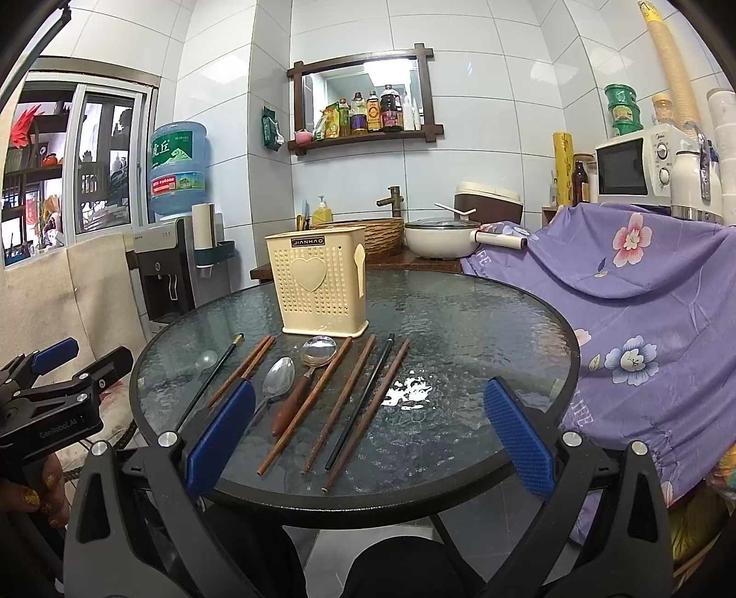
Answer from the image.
In this photo, of the spot at column 275, row 327 and the spot at column 424, row 221, the more distant one is the spot at column 424, row 221.
In this image, the depth of the spot at column 592, row 221 is roughly 28.3 inches.
A string stretched from the spot at column 592, row 221 to the spot at column 371, row 242 would measure 32.0 inches.
The camera's distance to the spot at column 371, row 242 comes out to 39.3 inches.
